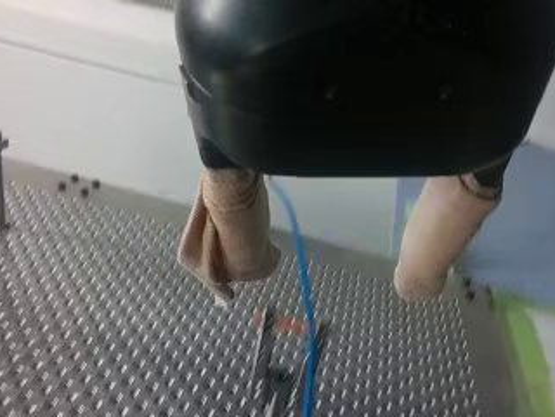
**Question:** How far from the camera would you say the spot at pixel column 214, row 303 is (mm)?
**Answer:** 533 mm

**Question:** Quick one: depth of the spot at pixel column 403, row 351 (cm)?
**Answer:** 51.2 cm

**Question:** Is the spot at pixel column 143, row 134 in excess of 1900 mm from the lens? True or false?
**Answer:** false

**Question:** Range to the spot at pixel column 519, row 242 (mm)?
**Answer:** 761 mm

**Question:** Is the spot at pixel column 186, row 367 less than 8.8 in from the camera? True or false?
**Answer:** false

